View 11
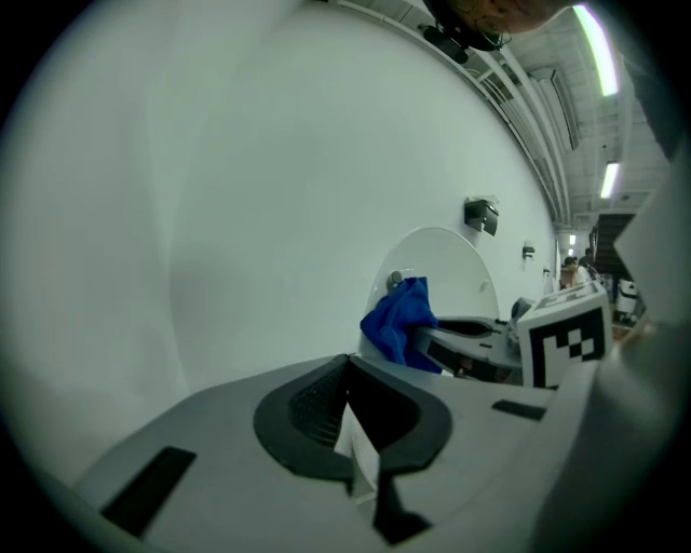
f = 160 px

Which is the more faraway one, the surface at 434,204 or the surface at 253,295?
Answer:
The surface at 434,204, by depth.
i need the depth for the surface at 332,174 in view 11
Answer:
Roughly 0.412 m.
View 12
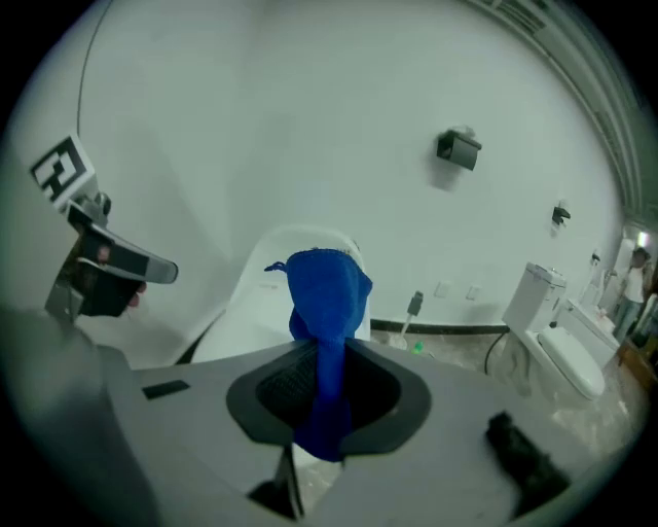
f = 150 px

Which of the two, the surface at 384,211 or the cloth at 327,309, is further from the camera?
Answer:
The surface at 384,211 is further away.
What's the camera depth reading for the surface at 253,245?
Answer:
About 0.831 m.
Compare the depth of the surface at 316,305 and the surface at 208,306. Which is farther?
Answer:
My answer is the surface at 208,306.
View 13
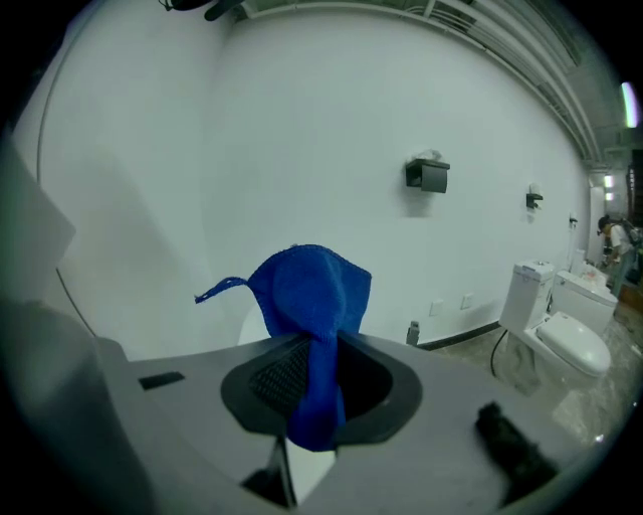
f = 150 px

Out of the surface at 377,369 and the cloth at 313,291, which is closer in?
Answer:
The nearer one is the surface at 377,369.
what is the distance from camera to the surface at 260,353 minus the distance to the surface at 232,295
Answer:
About -0.713 m.
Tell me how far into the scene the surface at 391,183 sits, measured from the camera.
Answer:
Around 0.616 m.
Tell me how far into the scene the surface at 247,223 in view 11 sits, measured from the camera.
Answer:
It's roughly 0.353 m from the lens.
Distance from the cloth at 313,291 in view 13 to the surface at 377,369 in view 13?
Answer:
Close to 0.064 m.
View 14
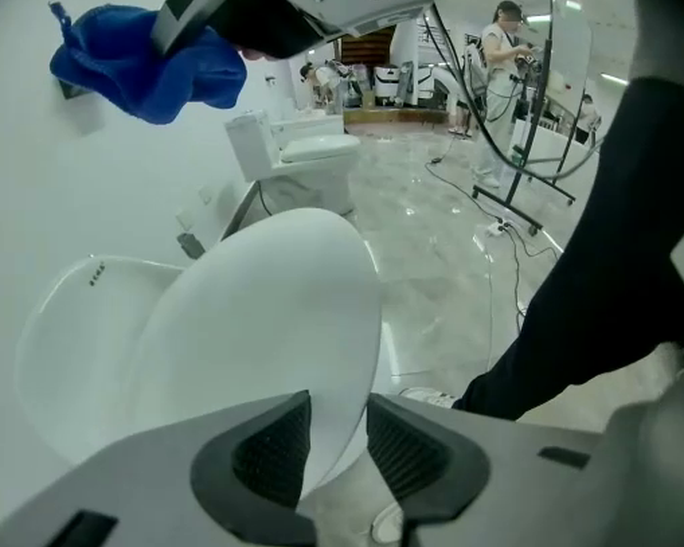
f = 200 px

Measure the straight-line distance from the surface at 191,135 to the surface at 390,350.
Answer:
About 1.437 m, straight-line.
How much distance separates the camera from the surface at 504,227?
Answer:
Somewhere near 1.086 m.
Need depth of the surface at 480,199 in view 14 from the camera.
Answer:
The camera is 1.374 m from the surface at 480,199 in view 14.
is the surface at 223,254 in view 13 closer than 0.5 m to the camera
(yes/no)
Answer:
no
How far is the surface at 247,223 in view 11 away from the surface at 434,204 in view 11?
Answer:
I get 0.638 m.
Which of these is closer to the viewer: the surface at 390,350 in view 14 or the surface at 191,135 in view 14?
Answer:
It looks like the surface at 390,350 in view 14 is nearer.
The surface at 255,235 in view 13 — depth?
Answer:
0.695 m, roughly.
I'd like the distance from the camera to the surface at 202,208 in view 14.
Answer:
Around 0.957 m.
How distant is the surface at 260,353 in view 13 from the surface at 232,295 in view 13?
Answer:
About 0.882 m apart.
